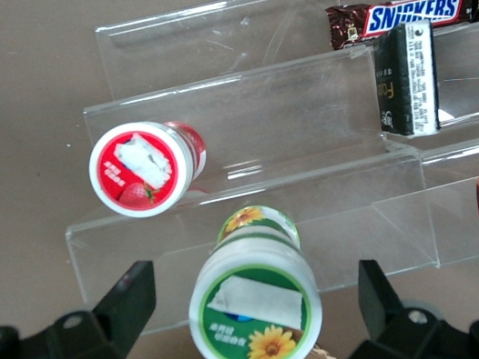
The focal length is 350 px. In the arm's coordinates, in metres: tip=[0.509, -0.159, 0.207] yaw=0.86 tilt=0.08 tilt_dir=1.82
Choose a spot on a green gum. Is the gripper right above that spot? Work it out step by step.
Green gum: at (256, 307)
Going straight down, the gripper lands at: (258, 264)
Gap right in the picture ≈ -0.001 m
Gap up in the picture ≈ -0.011 m
Picture right, in the arm's axes = (cos(yaw), sin(yaw)) = (cos(0.86), sin(0.86)) = (0.652, 0.758)
Picture up, in the arm's axes = (-sin(yaw), cos(yaw)) = (-0.758, 0.652)
Move = gap right * picture right + gap up * picture up = -0.001 * (0.652, 0.758) + (-0.011) * (-0.758, 0.652) = (0.008, -0.008) m
New position = tip + move = (0.509, -0.159) + (0.008, -0.008) = (0.517, -0.167) m
Length of the move = sqrt(0.008^2 + (-0.008)^2) = 0.011 m
Lined up (within 0.02 m)? 0.011 < 0.02, so yes
